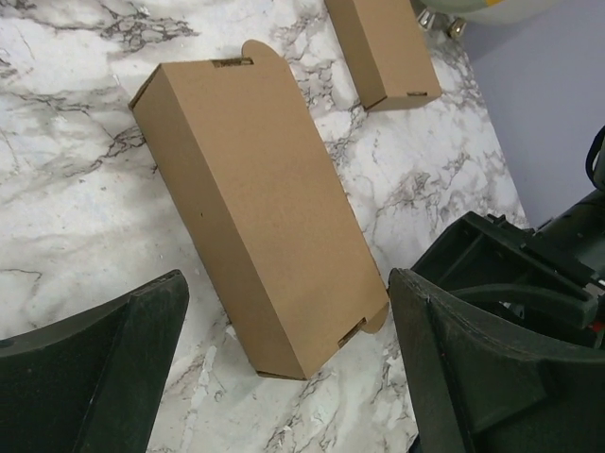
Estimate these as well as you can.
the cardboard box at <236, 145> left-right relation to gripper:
Left
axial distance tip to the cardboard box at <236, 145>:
83 millimetres
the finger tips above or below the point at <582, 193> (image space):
Below
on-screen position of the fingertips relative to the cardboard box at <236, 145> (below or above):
Below
